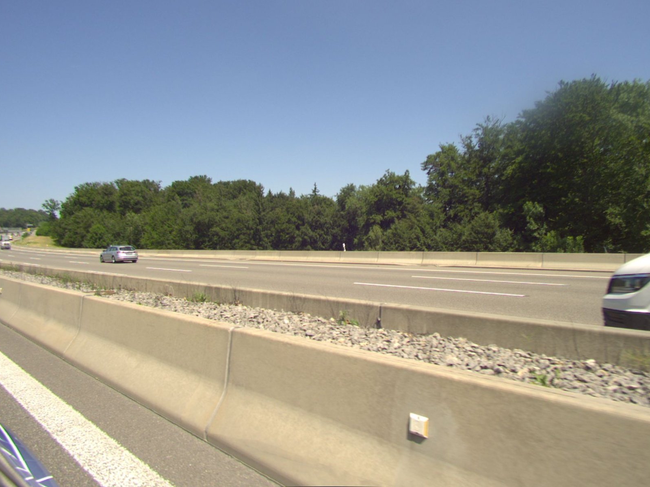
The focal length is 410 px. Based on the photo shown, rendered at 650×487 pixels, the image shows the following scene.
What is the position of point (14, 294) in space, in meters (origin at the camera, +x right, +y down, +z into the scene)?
(-6.16, 0.99, 8.17)

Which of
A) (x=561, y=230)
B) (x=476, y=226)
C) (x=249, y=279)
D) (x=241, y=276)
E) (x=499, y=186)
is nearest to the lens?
(x=249, y=279)

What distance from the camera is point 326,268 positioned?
961 inches

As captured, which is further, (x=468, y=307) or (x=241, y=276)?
(x=241, y=276)

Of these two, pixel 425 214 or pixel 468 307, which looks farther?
pixel 425 214

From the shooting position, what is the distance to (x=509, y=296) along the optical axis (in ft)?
35.2

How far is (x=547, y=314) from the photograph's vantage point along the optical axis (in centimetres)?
785

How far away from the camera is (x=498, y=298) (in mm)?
10212

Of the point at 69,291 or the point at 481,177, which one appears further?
the point at 481,177

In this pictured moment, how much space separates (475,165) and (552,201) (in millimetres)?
16162

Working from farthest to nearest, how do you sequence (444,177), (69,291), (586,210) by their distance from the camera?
(444,177) → (586,210) → (69,291)

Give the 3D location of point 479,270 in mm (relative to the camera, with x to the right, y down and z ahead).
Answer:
(7814, 1316, 20409)

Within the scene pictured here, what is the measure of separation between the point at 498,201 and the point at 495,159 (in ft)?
22.5

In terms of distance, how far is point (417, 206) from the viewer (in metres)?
65.6

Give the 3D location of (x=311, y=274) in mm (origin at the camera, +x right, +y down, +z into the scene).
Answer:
(-628, 1428, 18851)

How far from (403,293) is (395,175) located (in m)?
61.1

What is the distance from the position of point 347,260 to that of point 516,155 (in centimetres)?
3570

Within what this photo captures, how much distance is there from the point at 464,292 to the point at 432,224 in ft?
172

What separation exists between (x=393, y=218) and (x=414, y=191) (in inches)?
237

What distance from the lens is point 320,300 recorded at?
10477 mm

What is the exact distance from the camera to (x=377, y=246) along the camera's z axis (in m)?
67.3

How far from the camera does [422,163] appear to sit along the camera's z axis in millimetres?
76906

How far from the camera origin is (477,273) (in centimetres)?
1849
